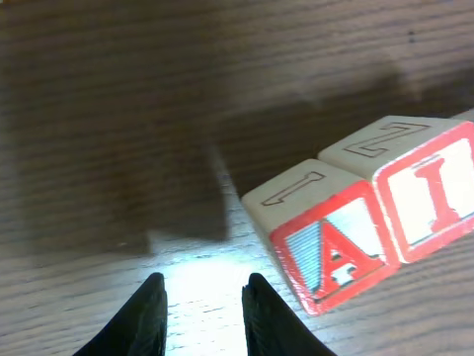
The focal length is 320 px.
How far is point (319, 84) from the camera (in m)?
0.104
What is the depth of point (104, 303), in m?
0.110
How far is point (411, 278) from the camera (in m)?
0.127
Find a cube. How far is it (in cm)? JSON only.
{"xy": [313, 211], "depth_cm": 8.0}
